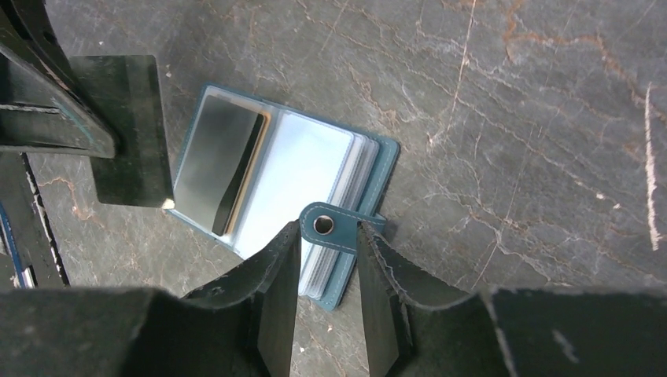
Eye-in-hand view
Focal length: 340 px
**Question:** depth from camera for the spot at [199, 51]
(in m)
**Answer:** ~0.26 m

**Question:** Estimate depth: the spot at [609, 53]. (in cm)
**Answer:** ~15 cm

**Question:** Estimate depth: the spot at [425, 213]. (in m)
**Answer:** ~0.18 m

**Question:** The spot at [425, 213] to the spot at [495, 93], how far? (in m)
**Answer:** ~0.07 m

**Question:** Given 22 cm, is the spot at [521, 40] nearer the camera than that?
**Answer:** yes

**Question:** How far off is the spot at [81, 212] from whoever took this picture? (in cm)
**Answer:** ~32 cm

